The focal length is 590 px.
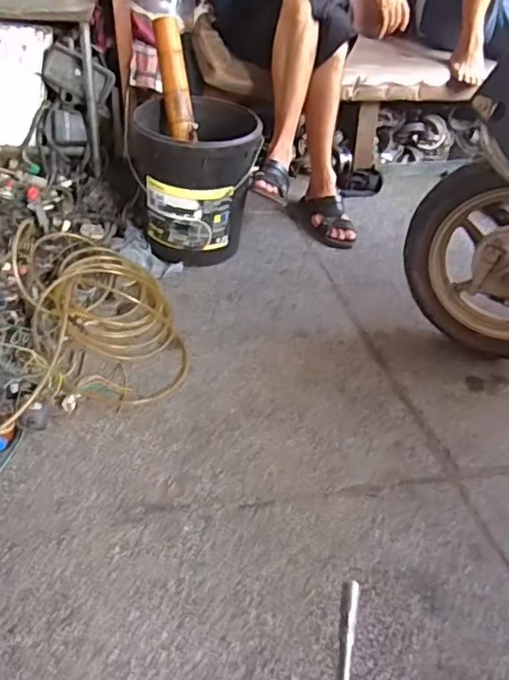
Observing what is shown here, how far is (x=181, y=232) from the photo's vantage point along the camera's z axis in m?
1.447

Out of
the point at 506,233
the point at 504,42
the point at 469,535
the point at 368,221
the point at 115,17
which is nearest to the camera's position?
the point at 469,535

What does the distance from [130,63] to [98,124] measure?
0.190 metres

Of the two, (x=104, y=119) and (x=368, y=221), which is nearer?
(x=104, y=119)

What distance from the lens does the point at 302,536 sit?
0.980 m

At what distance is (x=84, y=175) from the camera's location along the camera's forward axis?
164.1 centimetres

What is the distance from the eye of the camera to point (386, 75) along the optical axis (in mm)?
2014

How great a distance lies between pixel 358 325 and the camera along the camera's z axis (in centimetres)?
141.9

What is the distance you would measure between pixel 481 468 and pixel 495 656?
1.118 feet

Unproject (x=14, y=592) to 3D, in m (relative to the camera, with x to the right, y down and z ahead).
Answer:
(-0.348, 0.363, 0.857)

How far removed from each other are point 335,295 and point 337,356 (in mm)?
244

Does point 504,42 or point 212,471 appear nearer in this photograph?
point 212,471

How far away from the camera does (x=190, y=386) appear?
120.2cm

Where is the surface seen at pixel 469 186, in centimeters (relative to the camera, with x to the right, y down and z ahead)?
(42.8, -31.0, 118.8)

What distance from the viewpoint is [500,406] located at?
4.138 feet

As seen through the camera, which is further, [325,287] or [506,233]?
[325,287]

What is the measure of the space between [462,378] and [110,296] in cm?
81.1

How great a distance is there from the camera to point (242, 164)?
4.609ft

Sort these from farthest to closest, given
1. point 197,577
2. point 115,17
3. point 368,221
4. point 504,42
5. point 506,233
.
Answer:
1. point 504,42
2. point 368,221
3. point 115,17
4. point 506,233
5. point 197,577

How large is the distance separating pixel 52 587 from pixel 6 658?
104 millimetres

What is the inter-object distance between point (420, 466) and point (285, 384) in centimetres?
30.5

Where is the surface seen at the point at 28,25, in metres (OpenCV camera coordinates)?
(-0.582, -0.810, 1.468)

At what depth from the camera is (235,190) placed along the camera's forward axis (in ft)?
4.761
